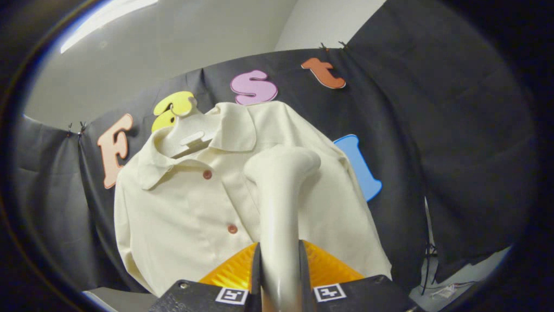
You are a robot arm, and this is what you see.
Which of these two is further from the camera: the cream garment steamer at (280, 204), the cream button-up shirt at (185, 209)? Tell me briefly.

The cream button-up shirt is farther.

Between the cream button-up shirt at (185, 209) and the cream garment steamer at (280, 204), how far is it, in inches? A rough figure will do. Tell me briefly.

About 6 in, straight-line.

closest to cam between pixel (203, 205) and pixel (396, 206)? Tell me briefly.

Closer: pixel (203, 205)

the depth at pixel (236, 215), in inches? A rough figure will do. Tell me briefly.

Approximately 9 in.

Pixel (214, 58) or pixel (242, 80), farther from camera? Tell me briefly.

Pixel (214, 58) is more distant.

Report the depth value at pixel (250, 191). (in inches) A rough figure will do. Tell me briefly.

Looks like 10 in.

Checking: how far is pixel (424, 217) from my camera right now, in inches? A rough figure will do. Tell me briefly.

Estimated at 23 in.

